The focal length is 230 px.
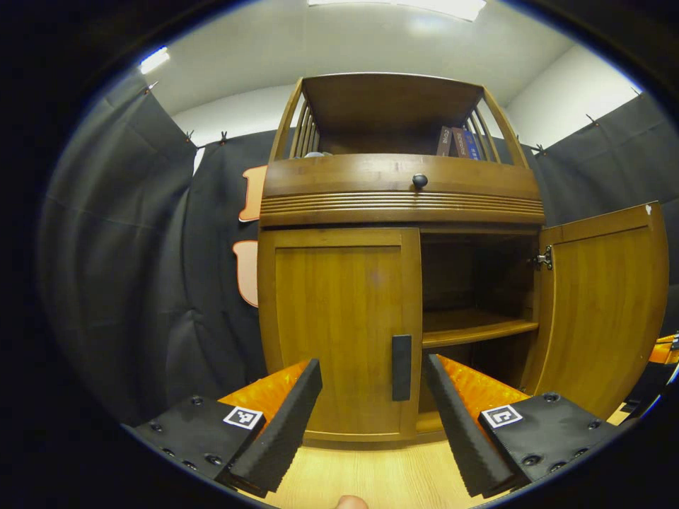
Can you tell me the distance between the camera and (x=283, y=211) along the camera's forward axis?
1.244 ft

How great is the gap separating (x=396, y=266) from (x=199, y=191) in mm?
1065

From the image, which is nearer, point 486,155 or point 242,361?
point 486,155

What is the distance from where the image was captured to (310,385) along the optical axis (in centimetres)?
11.8

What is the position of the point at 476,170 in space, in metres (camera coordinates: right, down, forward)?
(0.256, -0.189, 0.348)

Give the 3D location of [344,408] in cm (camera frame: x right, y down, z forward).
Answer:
(-0.3, 33.7, 34.2)

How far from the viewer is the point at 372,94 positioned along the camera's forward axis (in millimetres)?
568

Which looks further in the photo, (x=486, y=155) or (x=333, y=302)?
(x=486, y=155)

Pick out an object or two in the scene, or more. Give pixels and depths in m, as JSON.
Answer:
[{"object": "dark upright handle", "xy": [401, 367], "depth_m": 0.323}, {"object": "bare inner shelf", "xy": [472, 329], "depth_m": 0.362}, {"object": "wooden shoe cabinet", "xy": [402, 191], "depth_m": 0.359}]

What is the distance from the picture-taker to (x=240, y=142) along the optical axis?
40.49 inches

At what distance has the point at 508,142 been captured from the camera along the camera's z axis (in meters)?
0.38

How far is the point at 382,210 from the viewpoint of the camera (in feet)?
1.18

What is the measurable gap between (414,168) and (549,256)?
12.64 inches

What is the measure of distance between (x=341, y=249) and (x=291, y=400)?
29.5 cm

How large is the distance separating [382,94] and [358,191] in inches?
20.86

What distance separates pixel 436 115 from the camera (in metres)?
0.63

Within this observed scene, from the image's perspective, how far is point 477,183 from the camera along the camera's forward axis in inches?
13.59
